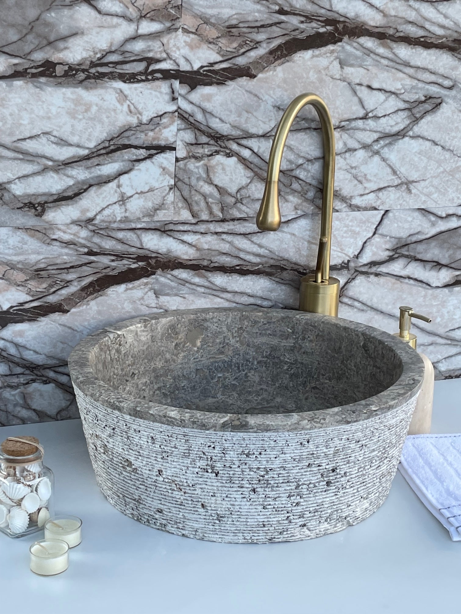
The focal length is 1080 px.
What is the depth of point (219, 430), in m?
1.102
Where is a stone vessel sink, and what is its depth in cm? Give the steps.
Location: (246, 421)
Endpoints: (81, 416), (408, 424)
Apparent size = sqrt((408 - 81)**2 + (424 - 416)**2) = 327 px
Actual size ~ 36.0 cm
Depth = focal length * actual size / apparent size = 1080 * 36.0 / 327 = 118.9 cm
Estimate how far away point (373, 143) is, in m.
1.507
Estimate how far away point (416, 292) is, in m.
1.606
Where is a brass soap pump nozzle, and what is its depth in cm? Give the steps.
Location: (407, 324)
Endpoints: (407, 342), (410, 307)
Apparent size = sqrt((410 - 407)**2 + (342 - 307)**2) = 35 px
Actual size ~ 4.8 cm
Depth = focal length * actual size / apparent size = 1080 * 4.8 / 35 = 148.1 cm
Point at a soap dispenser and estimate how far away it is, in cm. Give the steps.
Location: (428, 379)
Endpoints: (409, 308), (426, 432)
Apparent size = sqrt((426 - 409)**2 + (432 - 308)**2) = 125 px
Actual size ~ 16.5 cm
Depth = focal length * actual size / apparent size = 1080 * 16.5 / 125 = 142.6 cm
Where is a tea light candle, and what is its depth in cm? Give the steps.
Location: (49, 557)
Endpoints: (30, 562), (68, 552)
Apparent size = sqrt((68 - 30)**2 + (562 - 552)**2) = 39 px
Actual size ~ 4.1 cm
Depth = focal length * actual size / apparent size = 1080 * 4.1 / 39 = 113.5 cm
